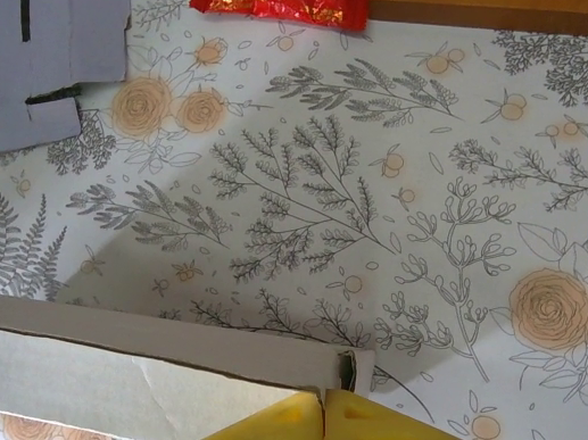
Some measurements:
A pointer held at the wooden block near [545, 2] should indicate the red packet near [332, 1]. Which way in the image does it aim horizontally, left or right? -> left
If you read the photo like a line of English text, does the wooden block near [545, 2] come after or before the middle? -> after
